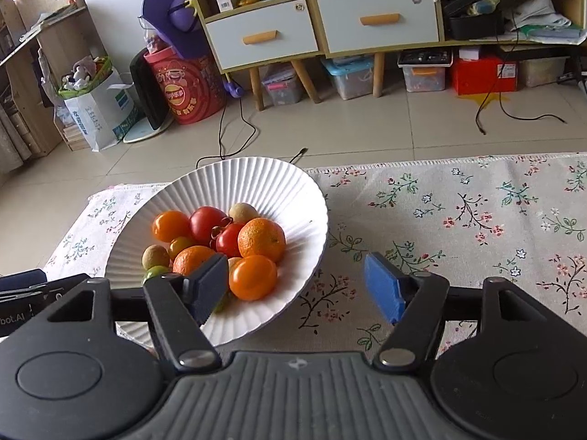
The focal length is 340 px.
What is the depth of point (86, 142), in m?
1.47
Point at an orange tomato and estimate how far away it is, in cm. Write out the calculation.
Pixel: (252, 279)
Edges: (253, 255), (253, 300)
Span in the image = 300 - 255 = 45 px
Real span ~ 3.0 cm
Depth = focal length * real span / span in the image = 340 * 3.0 / 45 = 22.7 cm
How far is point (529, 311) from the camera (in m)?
0.07
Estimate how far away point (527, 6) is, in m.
0.75
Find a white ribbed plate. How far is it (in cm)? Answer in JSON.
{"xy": [277, 188], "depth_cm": 29.8}
